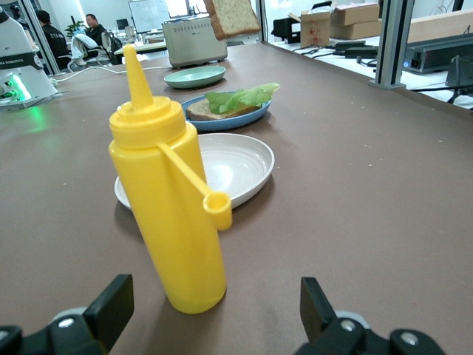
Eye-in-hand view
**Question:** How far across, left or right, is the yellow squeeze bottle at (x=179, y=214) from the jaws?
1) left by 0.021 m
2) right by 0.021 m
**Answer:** 1

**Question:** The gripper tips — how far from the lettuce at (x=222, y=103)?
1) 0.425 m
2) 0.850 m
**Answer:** 1

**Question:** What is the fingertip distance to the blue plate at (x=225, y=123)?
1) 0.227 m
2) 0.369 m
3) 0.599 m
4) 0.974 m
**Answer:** 2

